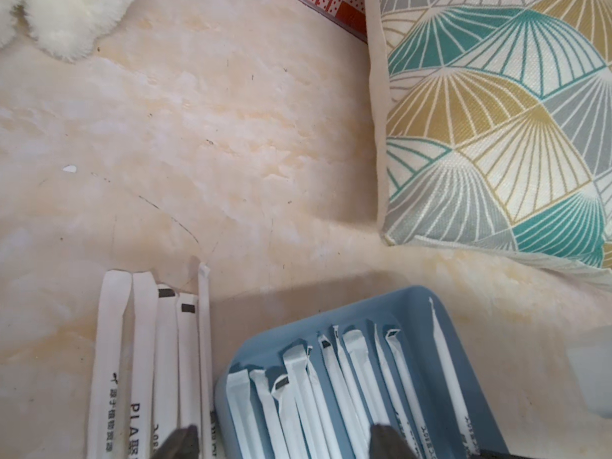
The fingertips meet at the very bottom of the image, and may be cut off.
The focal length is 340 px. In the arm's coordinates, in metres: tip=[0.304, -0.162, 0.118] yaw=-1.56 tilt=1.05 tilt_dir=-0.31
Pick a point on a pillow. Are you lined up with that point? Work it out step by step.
Pillow: at (547, 150)
Spot straight below the gripper: (185, 447)
Offset right in the picture ≈ 0.189 m
Offset up in the picture ≈ 0.165 m
Picture right, in the arm's axes = (cos(yaw), sin(yaw)) = (cos(-1.56), sin(-1.56)) = (0.011, -1.000)
Picture up, in the arm's axes = (-sin(yaw), cos(yaw)) = (1.000, 0.011)
Move = offset right * picture right + offset up * picture up = 0.189 * (0.011, -1.000) + 0.165 * (1.000, 0.011) = (0.167, -0.187) m
Goal = tip + move = (0.304, -0.162) + (0.167, -0.187) = (0.471, -0.349) m
Distance to move = sqrt(0.167^2 + (-0.187)^2) = 0.251 m
Lined up (within 0.02 m)? 0.251 >= 0.02, so no
